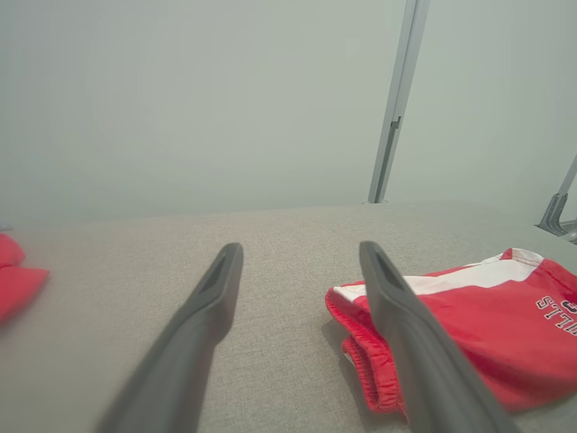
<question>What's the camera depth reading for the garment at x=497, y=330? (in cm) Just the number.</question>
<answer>24</answer>
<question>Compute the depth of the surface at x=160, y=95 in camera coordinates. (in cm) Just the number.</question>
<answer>64</answer>
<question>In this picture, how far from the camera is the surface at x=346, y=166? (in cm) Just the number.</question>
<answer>85</answer>
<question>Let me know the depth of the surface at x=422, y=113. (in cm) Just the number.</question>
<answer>85</answer>
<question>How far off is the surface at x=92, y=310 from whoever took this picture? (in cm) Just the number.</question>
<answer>26</answer>
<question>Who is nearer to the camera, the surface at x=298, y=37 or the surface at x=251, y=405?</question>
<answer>surface at x=251, y=405</answer>
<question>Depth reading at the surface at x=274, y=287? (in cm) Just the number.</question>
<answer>31</answer>
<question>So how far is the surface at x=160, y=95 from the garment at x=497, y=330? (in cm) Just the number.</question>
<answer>70</answer>
